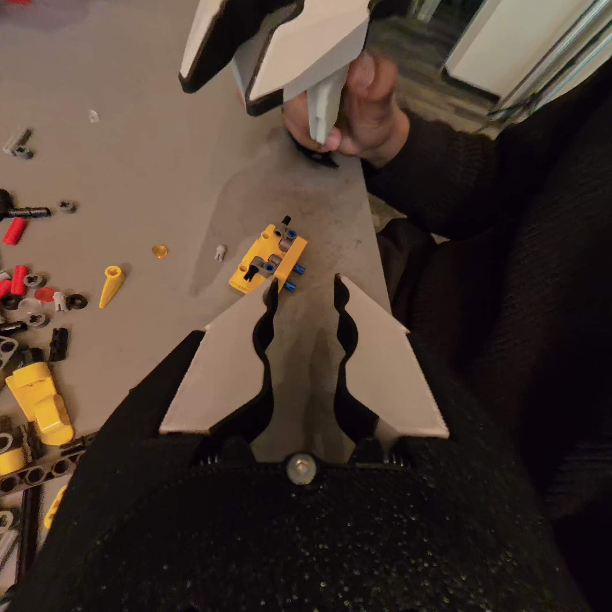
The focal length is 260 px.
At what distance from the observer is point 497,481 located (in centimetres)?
5.4

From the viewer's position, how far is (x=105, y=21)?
0.727 feet

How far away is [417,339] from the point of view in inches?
3.60

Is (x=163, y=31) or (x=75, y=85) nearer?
(x=75, y=85)

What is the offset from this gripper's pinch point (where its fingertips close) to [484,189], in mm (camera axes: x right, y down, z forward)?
(199, -115, 134)

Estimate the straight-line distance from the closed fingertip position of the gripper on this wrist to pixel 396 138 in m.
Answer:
0.187

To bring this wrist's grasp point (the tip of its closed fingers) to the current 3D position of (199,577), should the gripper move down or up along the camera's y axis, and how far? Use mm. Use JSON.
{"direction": "down", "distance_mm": 56}

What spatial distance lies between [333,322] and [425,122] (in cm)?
23.2

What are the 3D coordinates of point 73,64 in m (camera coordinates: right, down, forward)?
(-0.176, -0.183, 0.194)

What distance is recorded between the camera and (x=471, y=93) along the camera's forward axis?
2457mm

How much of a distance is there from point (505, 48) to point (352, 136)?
303.8 cm

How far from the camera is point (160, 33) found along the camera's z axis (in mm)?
238

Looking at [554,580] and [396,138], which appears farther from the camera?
[396,138]

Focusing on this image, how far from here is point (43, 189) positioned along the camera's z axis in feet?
0.504

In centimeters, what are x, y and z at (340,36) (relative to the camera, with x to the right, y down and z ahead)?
(1.4, -10.7, 10.2)

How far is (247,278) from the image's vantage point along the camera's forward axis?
16.4cm

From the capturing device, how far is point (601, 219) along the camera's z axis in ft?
0.559

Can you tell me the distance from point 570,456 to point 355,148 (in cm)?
28.3

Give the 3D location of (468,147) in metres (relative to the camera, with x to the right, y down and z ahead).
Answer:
(0.175, -0.171, 0.277)

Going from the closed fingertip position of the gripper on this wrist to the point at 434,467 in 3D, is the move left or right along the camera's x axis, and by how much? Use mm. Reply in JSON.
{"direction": "right", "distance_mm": 28}

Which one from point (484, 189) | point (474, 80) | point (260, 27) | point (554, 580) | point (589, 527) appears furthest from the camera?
point (474, 80)

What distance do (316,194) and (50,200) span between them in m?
0.180

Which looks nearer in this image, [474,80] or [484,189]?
[484,189]

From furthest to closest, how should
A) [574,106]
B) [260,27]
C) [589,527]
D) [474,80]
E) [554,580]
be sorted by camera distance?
[474,80] > [574,106] > [589,527] > [260,27] > [554,580]

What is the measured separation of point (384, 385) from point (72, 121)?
25.8cm

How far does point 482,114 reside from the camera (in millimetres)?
2352

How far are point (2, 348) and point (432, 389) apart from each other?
0.178m
